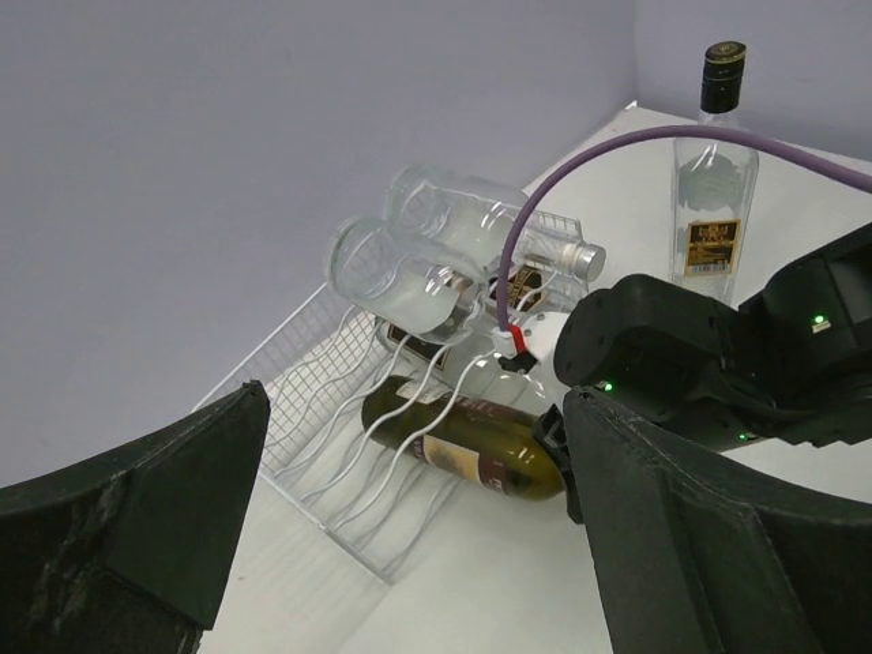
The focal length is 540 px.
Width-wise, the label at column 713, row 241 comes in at 4.6 centimeters.
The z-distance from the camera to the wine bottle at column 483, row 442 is 46.5 centimeters.
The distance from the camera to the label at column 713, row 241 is 51.2 centimeters.
